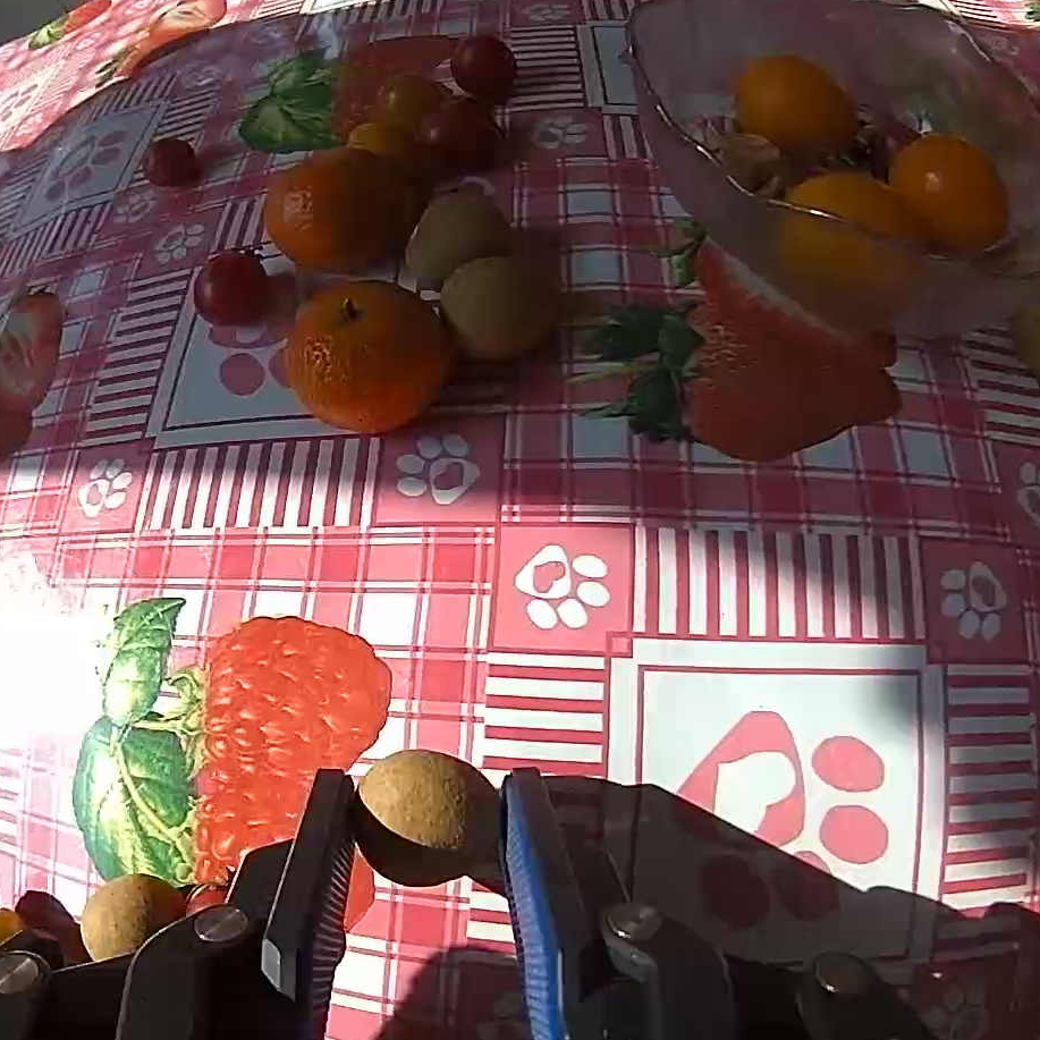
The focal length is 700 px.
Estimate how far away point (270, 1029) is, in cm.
6.8
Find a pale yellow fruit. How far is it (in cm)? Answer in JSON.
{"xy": [499, 298], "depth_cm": 14.5}
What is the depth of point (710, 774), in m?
0.129
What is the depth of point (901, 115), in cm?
12.9
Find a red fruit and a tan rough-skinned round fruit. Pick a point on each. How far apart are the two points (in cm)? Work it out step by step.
Red fruit: at (481, 64), depth: about 17.3 cm
Tan rough-skinned round fruit: at (430, 805), depth: about 10.9 cm
Offset across the image: about 20.9 cm
Depth offset = 17.3 - 10.9 = 6.4 cm
Distance = sqrt(offset across the image^2 + depth offset^2) = sqrt(20.9^2 + 6.4^2) = 21.9 cm
